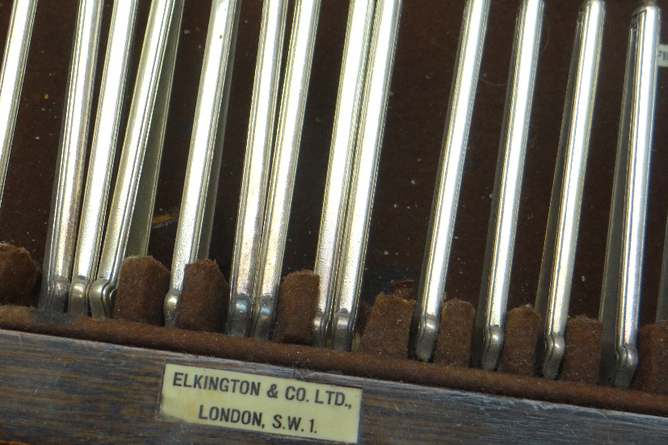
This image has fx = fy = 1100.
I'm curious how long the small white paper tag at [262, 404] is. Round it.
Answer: 4 centimetres
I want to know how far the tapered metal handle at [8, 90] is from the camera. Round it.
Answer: 27 centimetres
